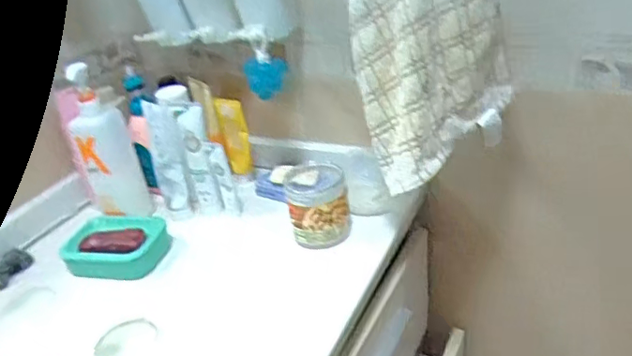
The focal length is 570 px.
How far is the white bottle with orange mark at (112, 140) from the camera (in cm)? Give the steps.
Edges: (76, 62), (131, 216)
Physical size ≈ 23.2 cm
Apparent size = √((131 - 76)² + (216 - 62)²) = 164 px
Distance = focal length × physical size / apparent size = 570 × 23.2 / 164 = 80.6 cm
